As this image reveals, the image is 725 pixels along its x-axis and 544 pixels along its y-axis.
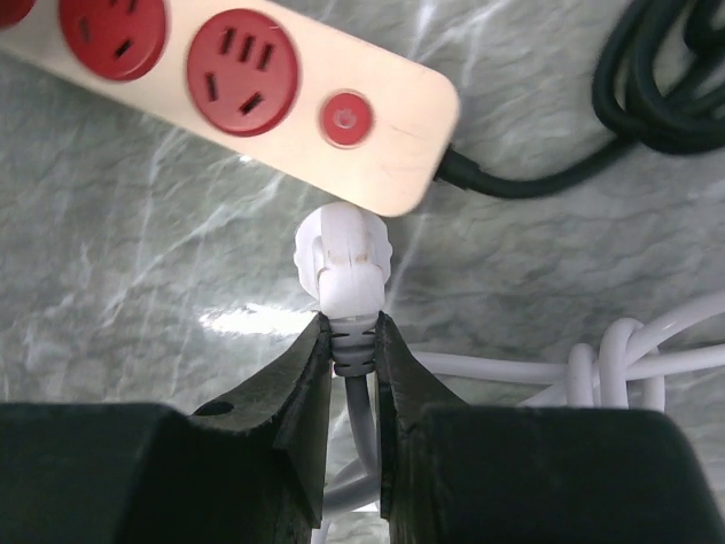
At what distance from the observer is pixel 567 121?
0.155 meters

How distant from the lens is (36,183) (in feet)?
0.624

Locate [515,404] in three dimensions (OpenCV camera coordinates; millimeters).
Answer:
(62, 53, 180)

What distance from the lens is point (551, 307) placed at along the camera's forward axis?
16.9 centimetres

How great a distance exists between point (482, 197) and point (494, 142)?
20 mm

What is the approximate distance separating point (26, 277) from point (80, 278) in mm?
27

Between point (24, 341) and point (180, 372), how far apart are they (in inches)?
3.04

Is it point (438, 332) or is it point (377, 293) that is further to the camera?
point (438, 332)

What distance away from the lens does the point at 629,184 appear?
0.156 meters

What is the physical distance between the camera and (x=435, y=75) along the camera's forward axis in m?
0.128

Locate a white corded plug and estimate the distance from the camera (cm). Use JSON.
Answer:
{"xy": [342, 255], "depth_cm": 12.9}

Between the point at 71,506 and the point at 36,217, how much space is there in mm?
206

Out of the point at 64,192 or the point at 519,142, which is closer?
the point at 519,142

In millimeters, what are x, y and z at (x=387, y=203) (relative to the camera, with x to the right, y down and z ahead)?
(8, -21, 139)

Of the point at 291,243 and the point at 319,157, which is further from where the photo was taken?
the point at 291,243

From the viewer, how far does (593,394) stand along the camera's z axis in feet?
0.524

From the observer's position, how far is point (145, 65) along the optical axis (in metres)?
0.141

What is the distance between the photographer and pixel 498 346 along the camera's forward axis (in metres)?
0.175
